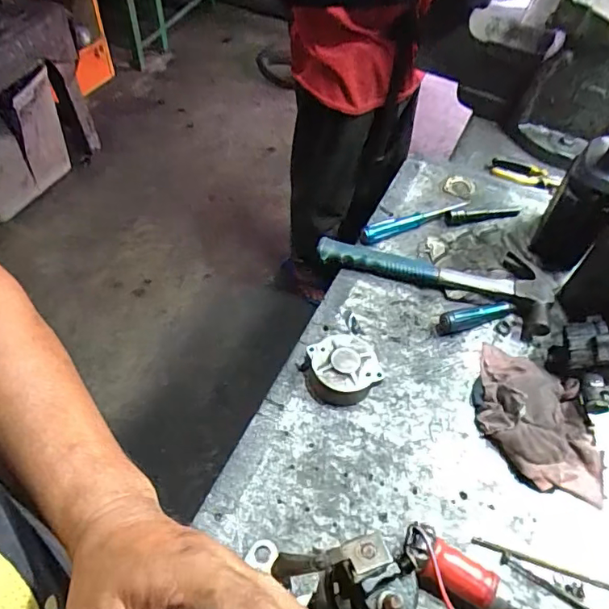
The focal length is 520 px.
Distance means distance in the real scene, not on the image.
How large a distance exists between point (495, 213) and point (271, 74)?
1.77 m

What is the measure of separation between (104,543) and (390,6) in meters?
0.98

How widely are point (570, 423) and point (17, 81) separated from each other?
169.3cm

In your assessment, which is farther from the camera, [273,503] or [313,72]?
[313,72]

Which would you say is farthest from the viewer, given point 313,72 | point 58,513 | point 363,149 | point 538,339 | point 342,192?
point 342,192

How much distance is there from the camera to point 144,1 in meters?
2.03

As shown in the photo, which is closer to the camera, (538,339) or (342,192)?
(538,339)

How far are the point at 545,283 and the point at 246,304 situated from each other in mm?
1075

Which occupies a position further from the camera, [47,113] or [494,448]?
[47,113]

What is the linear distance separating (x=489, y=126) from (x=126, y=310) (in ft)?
3.89

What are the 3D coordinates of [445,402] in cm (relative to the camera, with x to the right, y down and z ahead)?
(17.8, 12.3, 65.6)

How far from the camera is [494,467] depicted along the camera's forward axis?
60.8cm

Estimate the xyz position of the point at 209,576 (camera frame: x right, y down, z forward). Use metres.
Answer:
(-0.046, 0.131, 0.252)

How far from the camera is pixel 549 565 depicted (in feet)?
1.79

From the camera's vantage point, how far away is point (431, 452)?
61.4cm

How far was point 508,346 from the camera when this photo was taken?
0.72 m

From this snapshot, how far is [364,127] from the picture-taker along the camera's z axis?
3.948ft

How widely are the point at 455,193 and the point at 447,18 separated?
32.7 cm

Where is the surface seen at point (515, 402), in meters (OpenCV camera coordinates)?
(0.253, 0.118, 0.624)

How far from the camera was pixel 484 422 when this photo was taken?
0.63 meters

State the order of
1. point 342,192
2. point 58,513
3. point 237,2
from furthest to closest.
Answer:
point 237,2
point 342,192
point 58,513

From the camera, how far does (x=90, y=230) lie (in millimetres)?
1882

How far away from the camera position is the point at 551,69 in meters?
0.90
